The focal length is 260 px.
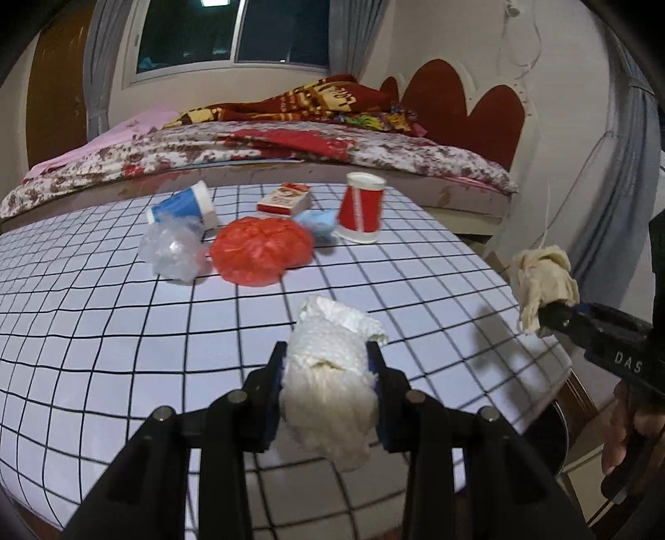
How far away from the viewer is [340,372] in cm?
9.0

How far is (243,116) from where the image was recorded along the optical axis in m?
1.056

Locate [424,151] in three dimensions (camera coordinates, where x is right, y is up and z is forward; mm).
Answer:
(310, 410, 672)

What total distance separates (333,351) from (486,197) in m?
0.979

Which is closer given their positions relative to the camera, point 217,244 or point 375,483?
point 375,483

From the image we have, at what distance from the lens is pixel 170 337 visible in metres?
0.184

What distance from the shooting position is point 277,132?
53.5cm

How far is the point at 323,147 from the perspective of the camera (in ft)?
1.792

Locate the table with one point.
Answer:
(104, 332)

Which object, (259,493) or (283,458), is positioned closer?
(259,493)

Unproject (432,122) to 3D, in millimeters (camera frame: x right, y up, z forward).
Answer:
(624, 936, 1170)

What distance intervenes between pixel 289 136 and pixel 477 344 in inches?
22.54

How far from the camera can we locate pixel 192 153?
0.451 m

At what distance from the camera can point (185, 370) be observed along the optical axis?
16.3 centimetres

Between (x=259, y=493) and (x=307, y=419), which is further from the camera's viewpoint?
(x=259, y=493)

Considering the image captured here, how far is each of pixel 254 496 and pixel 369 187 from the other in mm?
321

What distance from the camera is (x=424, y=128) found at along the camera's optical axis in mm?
1240

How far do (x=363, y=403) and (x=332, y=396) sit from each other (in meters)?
0.011
